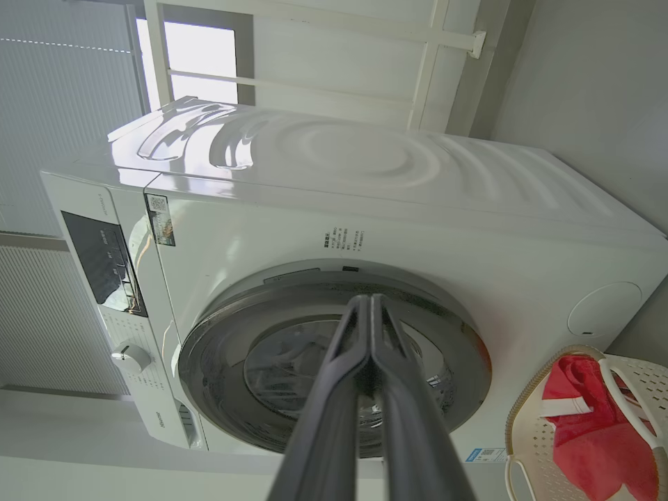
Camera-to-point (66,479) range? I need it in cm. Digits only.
180.3
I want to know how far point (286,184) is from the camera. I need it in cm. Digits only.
43.4
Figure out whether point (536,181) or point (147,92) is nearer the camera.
point (536,181)
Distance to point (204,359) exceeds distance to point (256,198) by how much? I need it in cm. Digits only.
8.1
